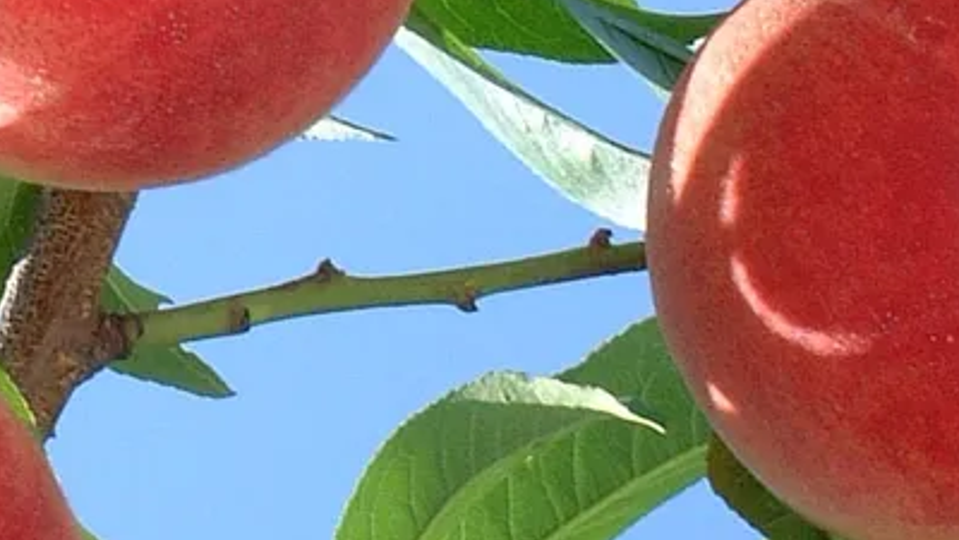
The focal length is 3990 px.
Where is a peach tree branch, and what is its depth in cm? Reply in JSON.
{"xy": [380, 291], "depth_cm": 43.4}
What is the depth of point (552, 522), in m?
0.485
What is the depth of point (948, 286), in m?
0.376
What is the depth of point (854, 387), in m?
0.379
